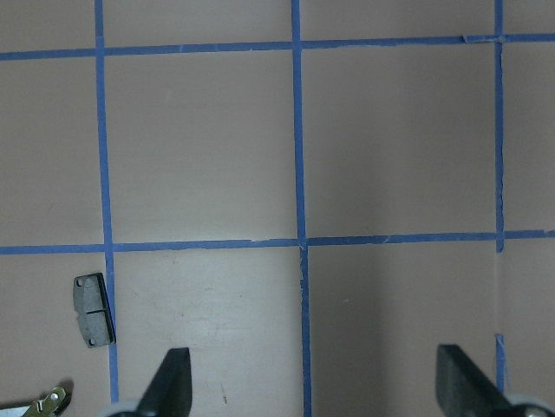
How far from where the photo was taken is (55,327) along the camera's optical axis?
0.502 metres

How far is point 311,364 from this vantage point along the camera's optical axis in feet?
1.646

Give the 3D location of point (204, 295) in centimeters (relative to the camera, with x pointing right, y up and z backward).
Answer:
(-9.4, -10.6, -50.0)

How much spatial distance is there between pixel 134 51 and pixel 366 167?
1.037 ft

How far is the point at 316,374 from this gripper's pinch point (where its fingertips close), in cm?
37.4

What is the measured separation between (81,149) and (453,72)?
46.6cm

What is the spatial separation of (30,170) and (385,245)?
44.8 cm

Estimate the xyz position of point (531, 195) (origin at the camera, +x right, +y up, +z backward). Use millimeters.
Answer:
(309, 19, -493)

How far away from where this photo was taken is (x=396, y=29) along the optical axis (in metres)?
0.487

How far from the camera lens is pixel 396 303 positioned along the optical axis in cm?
49.9

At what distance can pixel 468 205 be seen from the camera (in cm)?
49.4

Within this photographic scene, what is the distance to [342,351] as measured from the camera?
0.501 meters

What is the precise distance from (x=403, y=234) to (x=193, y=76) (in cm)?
32.3

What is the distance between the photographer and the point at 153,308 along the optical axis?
50.1cm

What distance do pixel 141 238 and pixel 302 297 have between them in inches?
8.33

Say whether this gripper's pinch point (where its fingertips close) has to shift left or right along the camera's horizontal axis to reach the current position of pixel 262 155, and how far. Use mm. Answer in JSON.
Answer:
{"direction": "left", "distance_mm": 34}

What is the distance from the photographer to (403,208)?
1.623ft

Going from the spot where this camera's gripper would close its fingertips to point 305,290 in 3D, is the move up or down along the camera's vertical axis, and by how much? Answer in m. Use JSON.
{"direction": "down", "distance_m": 0.042}

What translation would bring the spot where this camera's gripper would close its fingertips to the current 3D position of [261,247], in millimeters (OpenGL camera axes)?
(-35, 12, -337)

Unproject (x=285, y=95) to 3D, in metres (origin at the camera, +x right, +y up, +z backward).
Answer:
(0.007, 0.140, -0.491)

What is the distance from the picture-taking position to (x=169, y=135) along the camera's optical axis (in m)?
0.494

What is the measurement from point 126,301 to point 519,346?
0.494m
